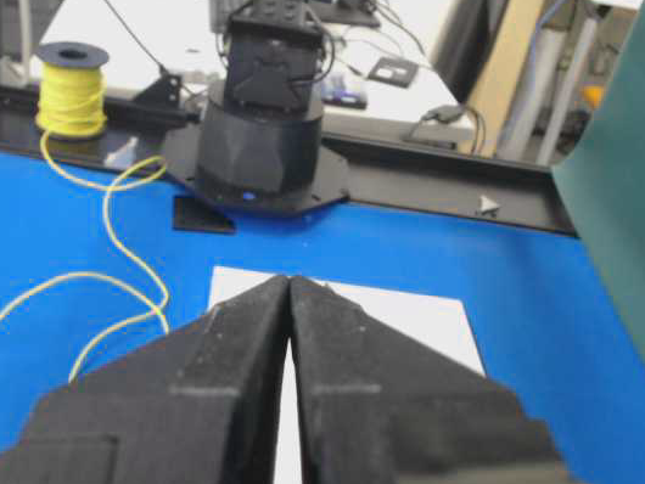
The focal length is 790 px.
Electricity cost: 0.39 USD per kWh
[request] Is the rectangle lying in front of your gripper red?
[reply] No, the rectangle in front of my gripper is white.
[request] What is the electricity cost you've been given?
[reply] The electricity cost is 0.39 USD per kWh.
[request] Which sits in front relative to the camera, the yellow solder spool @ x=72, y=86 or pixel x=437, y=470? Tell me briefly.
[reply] I'd say pixel x=437, y=470.
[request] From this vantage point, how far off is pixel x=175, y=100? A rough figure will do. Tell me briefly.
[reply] Roughly 0.98 m from the viewpoint.
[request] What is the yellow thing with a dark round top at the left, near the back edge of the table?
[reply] A spool of yellow cord
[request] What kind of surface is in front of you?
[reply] It is a flat, bright blue work surface with a white rectangle on it.
